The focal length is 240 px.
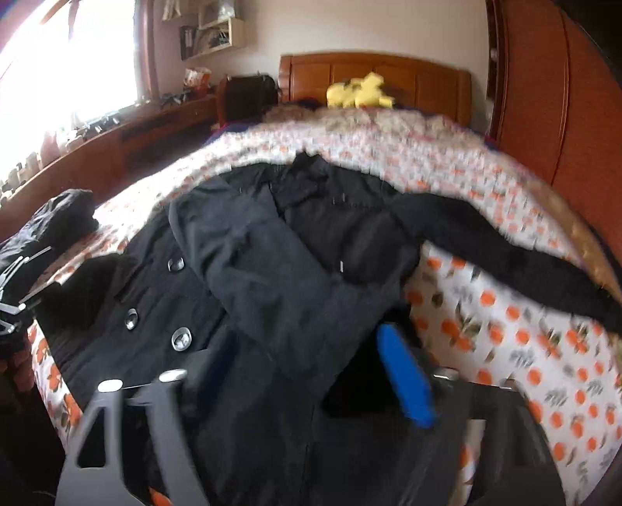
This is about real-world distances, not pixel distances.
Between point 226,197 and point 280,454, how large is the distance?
43.3 centimetres

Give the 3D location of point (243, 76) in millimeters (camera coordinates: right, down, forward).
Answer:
(-412, -1141, 1073)

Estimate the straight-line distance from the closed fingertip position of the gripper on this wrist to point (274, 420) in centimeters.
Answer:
8.1

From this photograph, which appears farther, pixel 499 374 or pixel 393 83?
pixel 393 83

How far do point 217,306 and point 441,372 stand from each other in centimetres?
22.3

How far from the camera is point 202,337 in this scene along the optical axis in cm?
20.8

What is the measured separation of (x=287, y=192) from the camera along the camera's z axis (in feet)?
1.47

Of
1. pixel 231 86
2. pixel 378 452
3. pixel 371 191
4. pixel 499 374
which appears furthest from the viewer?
pixel 231 86

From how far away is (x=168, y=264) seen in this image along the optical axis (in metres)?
0.30

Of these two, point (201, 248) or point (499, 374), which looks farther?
point (201, 248)

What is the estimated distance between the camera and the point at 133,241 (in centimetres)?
35.0

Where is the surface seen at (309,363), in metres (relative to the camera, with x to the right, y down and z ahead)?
(-0.002, 0.071, 0.162)

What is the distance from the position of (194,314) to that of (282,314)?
10.7 cm

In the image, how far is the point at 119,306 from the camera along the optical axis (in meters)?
0.24

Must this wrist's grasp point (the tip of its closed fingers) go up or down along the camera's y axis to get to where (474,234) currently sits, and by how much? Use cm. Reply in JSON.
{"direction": "up", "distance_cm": 8.3}

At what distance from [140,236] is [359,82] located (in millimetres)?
1729

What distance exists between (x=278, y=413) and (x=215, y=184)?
1.604 ft

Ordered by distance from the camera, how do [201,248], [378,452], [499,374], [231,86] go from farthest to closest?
[231,86], [201,248], [499,374], [378,452]

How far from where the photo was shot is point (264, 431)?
0.14 meters

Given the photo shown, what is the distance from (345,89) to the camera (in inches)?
52.42

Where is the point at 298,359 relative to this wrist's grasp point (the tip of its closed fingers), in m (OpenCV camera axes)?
(-0.011, 0.034, 0.038)

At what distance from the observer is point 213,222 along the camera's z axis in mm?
377

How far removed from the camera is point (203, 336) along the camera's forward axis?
0.21 m

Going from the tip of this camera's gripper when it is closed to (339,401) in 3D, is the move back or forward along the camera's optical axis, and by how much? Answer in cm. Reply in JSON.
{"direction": "forward", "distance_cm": 2.0}

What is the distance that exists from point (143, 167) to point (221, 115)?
0.58 m

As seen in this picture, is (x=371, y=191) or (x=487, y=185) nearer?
(x=371, y=191)

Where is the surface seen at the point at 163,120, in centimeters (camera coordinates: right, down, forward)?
(-99.4, -96.6, 115.3)
